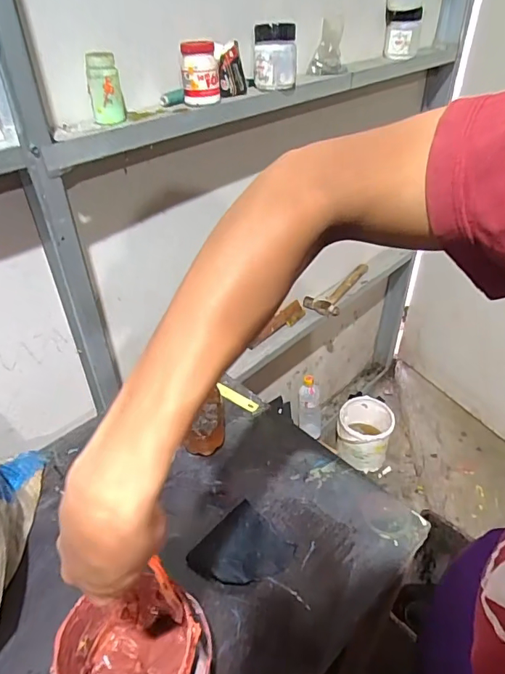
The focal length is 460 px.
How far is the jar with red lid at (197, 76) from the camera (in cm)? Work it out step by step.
Endpoints: (196, 40), (203, 105)
Real size ≈ 10.7 cm
Apparent size = sqrt((203 - 196)^2 + (105 - 40)^2) = 65 px
Distance = focal length * real size / apparent size = 460 * 10.7 / 65 = 75.7 cm
